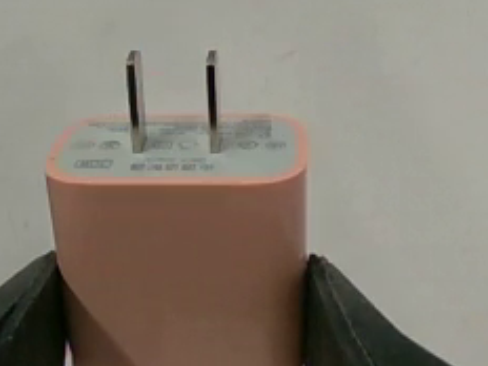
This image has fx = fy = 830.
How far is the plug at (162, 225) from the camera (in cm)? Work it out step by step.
Physical size ≈ 4.0 cm
Edge pixels: (53, 225), (306, 225)
Size in the image = 306 - 53 = 253 px
Distance from the camera = focal length × physical size / size in the image = 830 × 4.0 / 253 = 13.1 cm
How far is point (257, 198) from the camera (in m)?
0.126
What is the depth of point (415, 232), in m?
0.554
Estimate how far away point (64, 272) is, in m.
0.134
